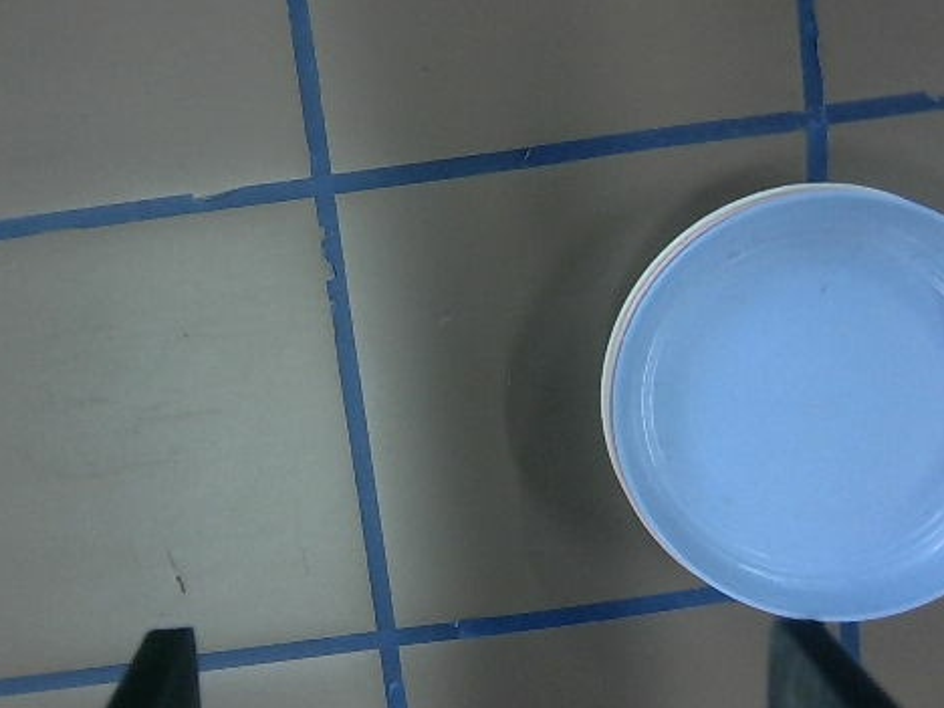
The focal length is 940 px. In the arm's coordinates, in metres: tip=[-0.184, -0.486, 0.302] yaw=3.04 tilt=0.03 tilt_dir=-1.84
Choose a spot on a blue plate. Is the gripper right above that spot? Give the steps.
Blue plate: pixel (823, 390)
Going straight down, the gripper lands at: (431, 367)
Offset right in the image: about 0.198 m
Offset up in the image: about -0.015 m
Image right, in the arm's axes = (cos(yaw), sin(yaw)) = (cos(3.04), sin(3.04)) = (-0.995, 0.101)
Image up, in the arm's axes = (-sin(yaw), cos(yaw)) = (-0.101, -0.995)
Move = offset right * image right + offset up * image up = 0.198 * (-0.995, 0.101) + (-0.015) * (-0.101, -0.995) = (-0.195, 0.035) m
Target = tip + move = (-0.184, -0.486) + (-0.195, 0.035) = (-0.379, -0.451) m
Distance to move = sqrt((-0.195)^2 + 0.035^2) = 0.198 m
Lined up (within 0.02 m)? 0.198 >= 0.02, so no
